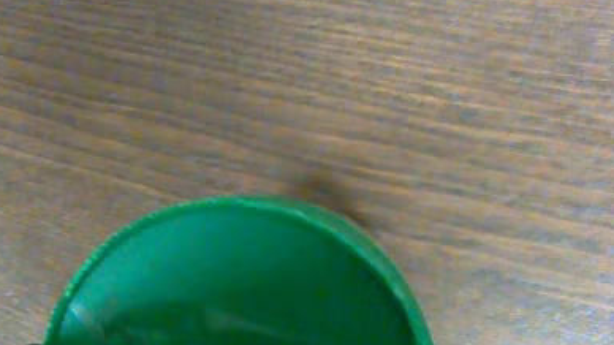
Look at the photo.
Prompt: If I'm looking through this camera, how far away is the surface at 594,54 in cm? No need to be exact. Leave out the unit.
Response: 16

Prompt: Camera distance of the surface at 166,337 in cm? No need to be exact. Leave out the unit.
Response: 8

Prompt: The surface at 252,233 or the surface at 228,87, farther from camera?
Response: surface at 228,87

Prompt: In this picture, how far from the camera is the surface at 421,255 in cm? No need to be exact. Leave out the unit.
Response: 16

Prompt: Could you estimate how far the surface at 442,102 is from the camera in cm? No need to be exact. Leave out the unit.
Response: 16

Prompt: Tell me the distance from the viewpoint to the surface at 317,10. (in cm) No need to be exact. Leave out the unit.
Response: 17

